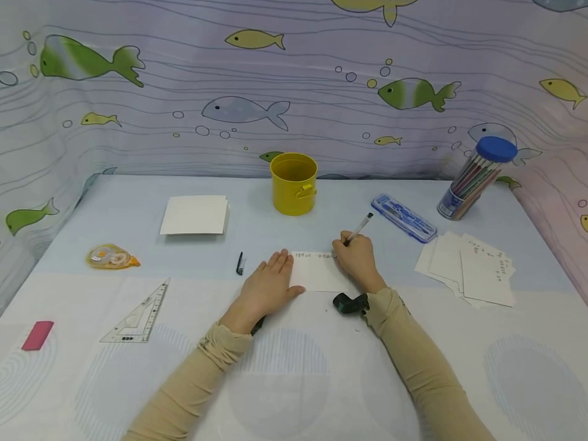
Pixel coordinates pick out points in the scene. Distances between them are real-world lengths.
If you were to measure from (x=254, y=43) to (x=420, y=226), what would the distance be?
0.482 metres

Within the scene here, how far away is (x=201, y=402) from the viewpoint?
0.369 metres

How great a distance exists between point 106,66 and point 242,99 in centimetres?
21.7

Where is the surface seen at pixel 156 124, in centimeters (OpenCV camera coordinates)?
(-26.7, -20.9, 59.9)

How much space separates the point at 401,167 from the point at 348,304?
1.479 feet

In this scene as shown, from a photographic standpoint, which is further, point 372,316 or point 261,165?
point 261,165

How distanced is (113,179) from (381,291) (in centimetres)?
64.2

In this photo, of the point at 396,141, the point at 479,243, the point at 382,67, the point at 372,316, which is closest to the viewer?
the point at 372,316

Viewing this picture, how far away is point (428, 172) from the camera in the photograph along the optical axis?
2.540 feet

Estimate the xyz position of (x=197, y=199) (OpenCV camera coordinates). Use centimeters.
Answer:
(-19.2, -4.8, 61.1)

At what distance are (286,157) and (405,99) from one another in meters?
0.271

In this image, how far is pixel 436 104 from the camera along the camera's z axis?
0.587 meters

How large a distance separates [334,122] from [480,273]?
17.72 inches

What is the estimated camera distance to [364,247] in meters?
0.513

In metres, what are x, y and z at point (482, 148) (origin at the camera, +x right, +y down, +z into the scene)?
(0.341, -0.144, 0.495)

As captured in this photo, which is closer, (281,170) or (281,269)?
(281,269)

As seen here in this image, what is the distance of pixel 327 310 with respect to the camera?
491 mm

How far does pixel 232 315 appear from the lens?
411 millimetres

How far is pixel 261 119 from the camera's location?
23.73 inches

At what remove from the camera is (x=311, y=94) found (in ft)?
1.837

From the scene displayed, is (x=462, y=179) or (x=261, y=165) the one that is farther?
(x=261, y=165)

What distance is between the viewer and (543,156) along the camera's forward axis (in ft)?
2.032

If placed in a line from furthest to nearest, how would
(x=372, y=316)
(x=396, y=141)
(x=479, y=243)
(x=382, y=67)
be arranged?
(x=396, y=141)
(x=479, y=243)
(x=382, y=67)
(x=372, y=316)
